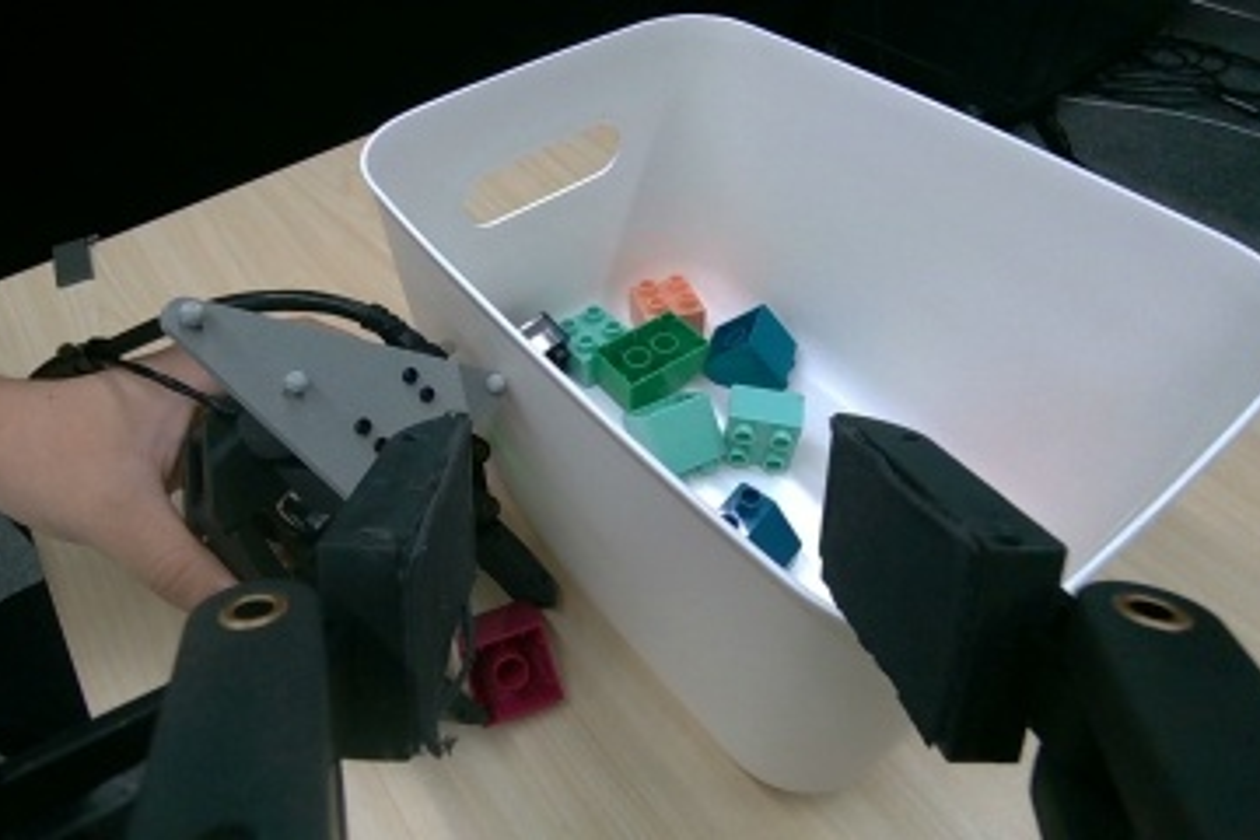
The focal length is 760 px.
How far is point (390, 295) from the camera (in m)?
0.442
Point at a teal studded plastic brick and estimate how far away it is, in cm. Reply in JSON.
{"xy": [673, 425], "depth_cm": 32.8}
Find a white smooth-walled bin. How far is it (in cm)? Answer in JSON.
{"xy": [1020, 313], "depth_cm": 27.9}
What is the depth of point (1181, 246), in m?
0.225
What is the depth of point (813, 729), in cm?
20.1
